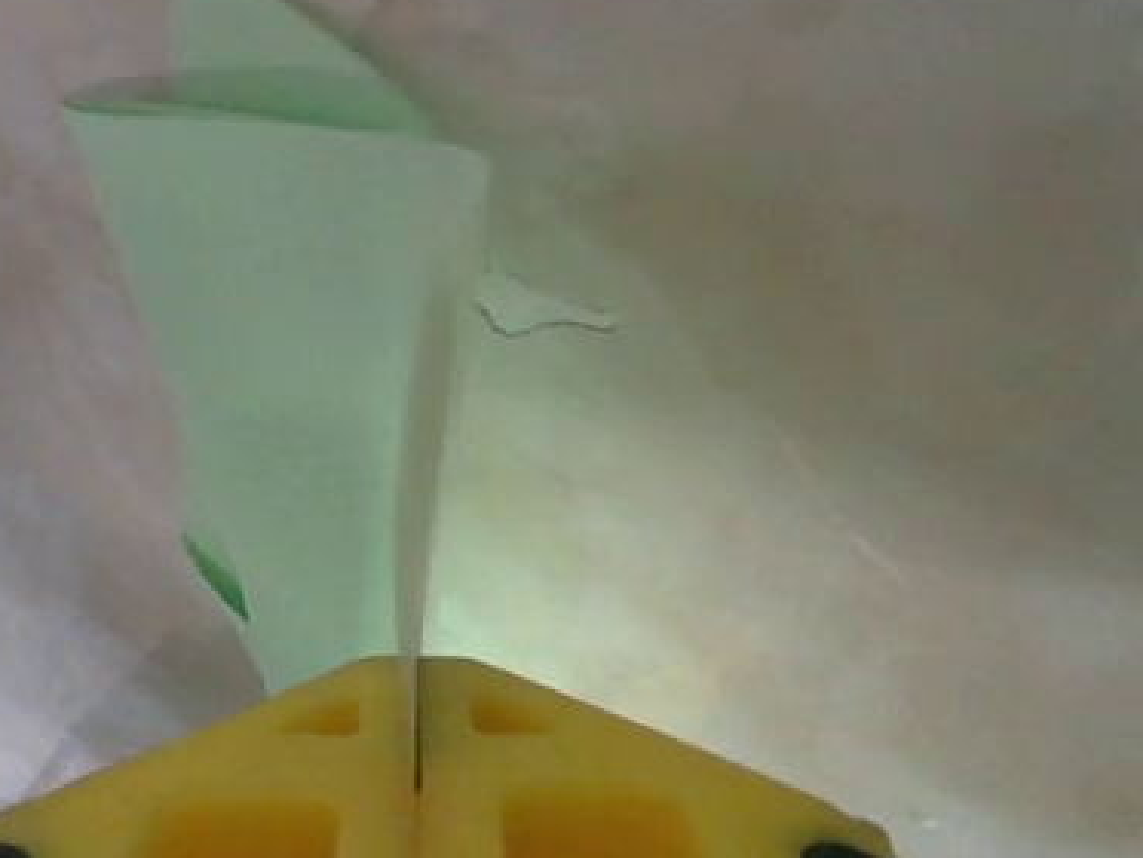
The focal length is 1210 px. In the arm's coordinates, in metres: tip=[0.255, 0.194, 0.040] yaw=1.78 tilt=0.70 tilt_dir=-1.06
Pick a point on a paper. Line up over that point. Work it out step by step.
Paper: pixel (289, 209)
Spot straight below the gripper: (622, 483)
Offset right in the image ≈ -0.038 m
Offset up in the image ≈ 0.016 m
Image right, in the arm's axes = (cos(yaw), sin(yaw)) = (cos(1.78), sin(1.78)) = (-0.208, 0.978)
Image up, in the arm's axes = (-sin(yaw), cos(yaw)) = (-0.978, -0.208)
Move = offset right × image right + offset up × image up = -0.038 × (-0.208, 0.978) + 0.016 × (-0.978, -0.208) = (-0.008, -0.040) m
Goal = tip + move = (0.255, 0.194) + (-0.008, -0.040) = (0.247, 0.154) m
Length of the move = √((-0.008)² + (-0.040)²) = 0.041 m
Lined up to begin with (within 0.02 m)? 0.041 ≥ 0.02, so no
